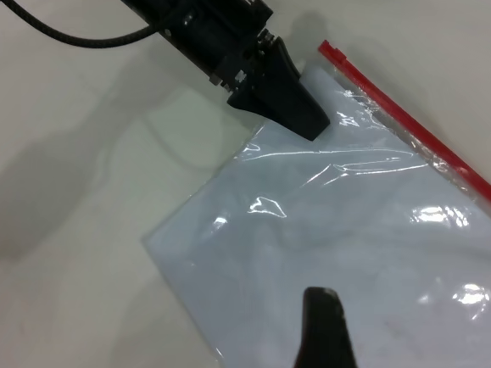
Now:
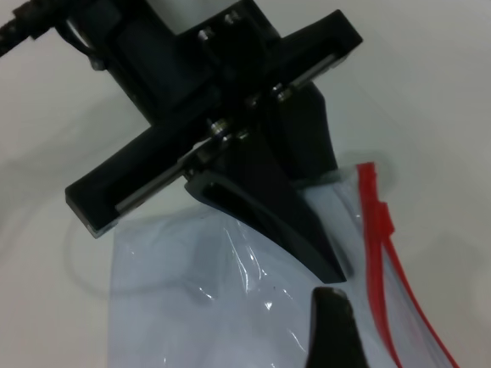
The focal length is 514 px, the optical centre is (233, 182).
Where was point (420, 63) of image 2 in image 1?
[449, 7]
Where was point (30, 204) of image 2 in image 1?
[140, 187]
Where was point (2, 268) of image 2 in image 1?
[130, 241]
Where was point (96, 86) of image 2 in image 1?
[170, 82]
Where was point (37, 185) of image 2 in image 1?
[141, 171]
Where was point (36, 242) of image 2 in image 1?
[153, 215]
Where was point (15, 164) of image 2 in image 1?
[118, 158]
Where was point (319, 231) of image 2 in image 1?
moved
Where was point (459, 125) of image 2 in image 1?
out of view
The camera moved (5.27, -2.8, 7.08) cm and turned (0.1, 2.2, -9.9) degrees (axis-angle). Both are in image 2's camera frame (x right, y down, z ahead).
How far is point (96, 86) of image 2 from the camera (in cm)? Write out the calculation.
Same point in image 1: (170, 82)
Lens distortion: small
With the camera's turn undone = (170, 82) rotated by (-0.1, -2.2, 9.9) degrees = (168, 71)
Shift in x = 168 − 96 = 72 px
Pixels from centre = 168 − 233 = -65 px
Depth = (focal length × move right − pixels from centre × move ahead) / shift = (514 × 5.27 − (-65) × 7.08) / 72 = (2708.78 − (-460.2)) / 72 = 3168.98 / 72 = 44.0 cm
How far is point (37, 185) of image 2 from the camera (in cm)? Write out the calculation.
Same point in image 1: (141, 171)
Lens distortion: small
With the camera's turn undone = (141, 171) rotated by (-0.1, -2.2, 9.9) degrees = (124, 154)
Shift in x = 124 − 37 = 87 px
Pixels from centre = 124 − 233 = -109 px
Depth = (focal length × move right − pixels from centre × move ahead) / shift = (514 × 5.27 − (-109) × 7.08) / 87 = (2708.78 − (-771.72)) / 87 = 3480.5 / 87 = 40.0 cm
